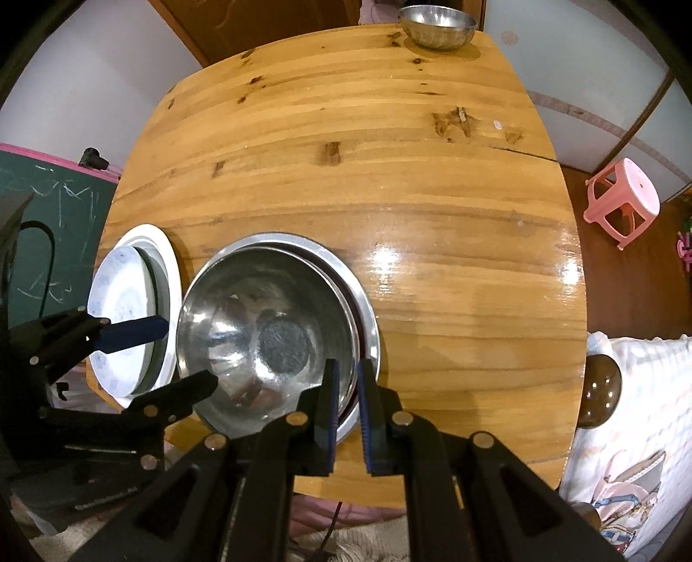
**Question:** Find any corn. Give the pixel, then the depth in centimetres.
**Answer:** Not in frame.

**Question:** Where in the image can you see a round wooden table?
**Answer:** <433, 216>

